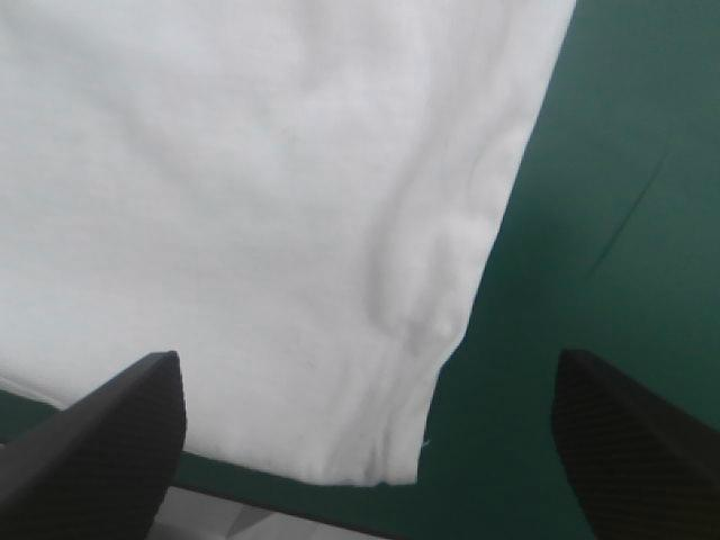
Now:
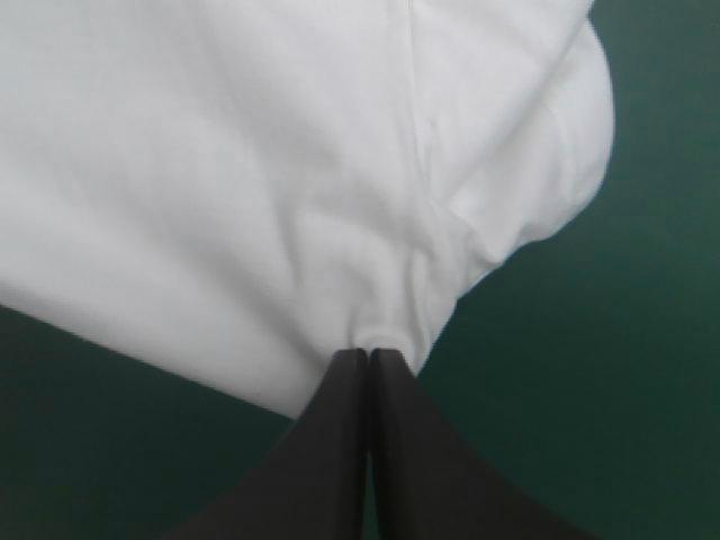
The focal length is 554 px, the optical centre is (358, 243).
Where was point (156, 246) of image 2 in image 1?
out of view
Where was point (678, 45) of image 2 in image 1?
out of view
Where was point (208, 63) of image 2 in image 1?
out of view
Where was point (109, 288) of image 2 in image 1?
out of view
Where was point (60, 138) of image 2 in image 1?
out of view
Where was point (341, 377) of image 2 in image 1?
on the gripper
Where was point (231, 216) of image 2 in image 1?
out of view
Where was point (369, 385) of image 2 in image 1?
on the gripper
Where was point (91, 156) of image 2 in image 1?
out of view
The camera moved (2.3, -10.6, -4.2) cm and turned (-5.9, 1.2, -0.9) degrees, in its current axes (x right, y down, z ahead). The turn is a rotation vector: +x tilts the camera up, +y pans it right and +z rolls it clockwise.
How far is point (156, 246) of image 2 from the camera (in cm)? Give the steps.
Match in image 1: out of view, so can't triangulate
Depth ≈ 16.7 cm
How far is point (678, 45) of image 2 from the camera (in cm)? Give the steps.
Match in image 1: out of view, so can't triangulate
Depth ≈ 16.0 cm
